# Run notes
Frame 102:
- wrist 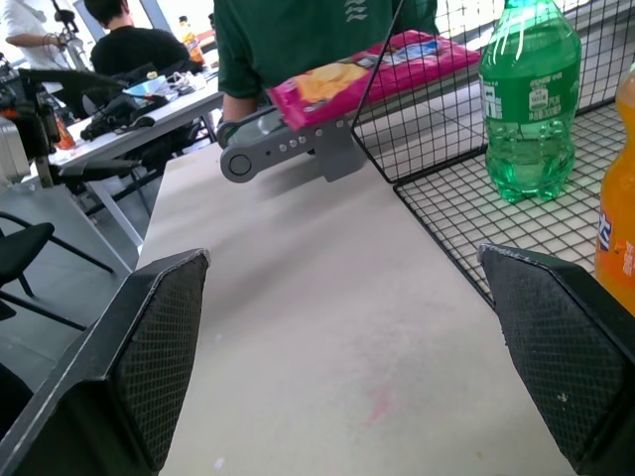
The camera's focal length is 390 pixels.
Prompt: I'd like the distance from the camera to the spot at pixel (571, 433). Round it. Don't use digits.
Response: Seven centimetres.

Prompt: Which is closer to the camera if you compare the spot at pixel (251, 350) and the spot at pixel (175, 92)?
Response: The spot at pixel (251, 350).

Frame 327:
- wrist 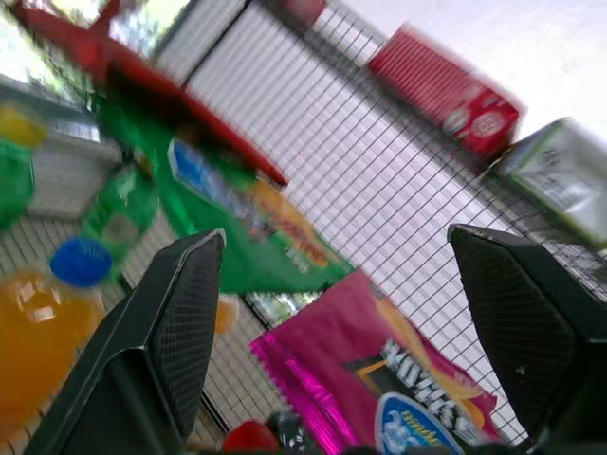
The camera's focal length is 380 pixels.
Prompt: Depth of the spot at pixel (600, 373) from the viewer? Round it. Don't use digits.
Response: Six centimetres.

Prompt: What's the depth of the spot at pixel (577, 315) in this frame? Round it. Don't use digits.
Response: Six centimetres.

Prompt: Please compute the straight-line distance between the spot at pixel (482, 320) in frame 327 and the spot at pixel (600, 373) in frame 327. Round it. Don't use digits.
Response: Three centimetres.

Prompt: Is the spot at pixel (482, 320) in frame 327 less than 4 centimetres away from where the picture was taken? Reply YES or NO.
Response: NO.

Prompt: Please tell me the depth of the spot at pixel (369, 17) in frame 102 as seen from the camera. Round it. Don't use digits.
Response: Seventy-two centimetres.

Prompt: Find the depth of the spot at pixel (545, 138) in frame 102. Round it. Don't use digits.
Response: Twenty-seven centimetres.

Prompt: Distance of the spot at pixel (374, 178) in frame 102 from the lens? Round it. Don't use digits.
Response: Forty-one centimetres.

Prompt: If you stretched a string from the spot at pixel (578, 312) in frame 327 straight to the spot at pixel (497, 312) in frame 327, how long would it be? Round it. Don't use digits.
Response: Two centimetres.

